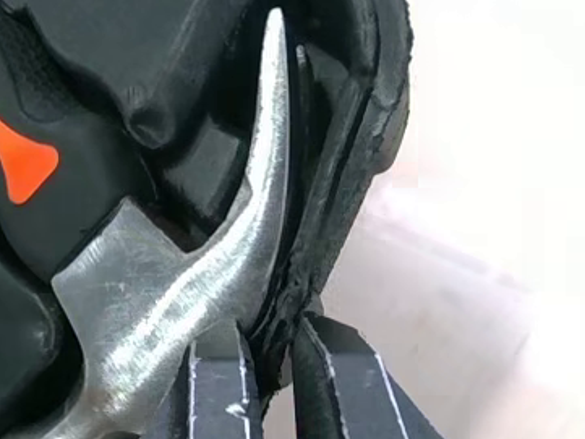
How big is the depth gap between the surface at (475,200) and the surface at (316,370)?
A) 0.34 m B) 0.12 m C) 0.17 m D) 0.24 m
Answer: B)
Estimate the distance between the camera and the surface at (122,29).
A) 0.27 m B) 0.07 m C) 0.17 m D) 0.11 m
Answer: D)
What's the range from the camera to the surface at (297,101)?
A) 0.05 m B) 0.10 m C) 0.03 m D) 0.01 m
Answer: B)
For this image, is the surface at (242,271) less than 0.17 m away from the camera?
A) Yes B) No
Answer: A)
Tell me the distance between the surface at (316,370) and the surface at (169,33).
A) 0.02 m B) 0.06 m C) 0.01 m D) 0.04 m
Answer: B)
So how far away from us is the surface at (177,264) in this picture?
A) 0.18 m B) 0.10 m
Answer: B)
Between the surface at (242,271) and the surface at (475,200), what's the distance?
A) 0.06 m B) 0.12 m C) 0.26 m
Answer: B)
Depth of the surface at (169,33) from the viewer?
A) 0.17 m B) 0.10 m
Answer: B)
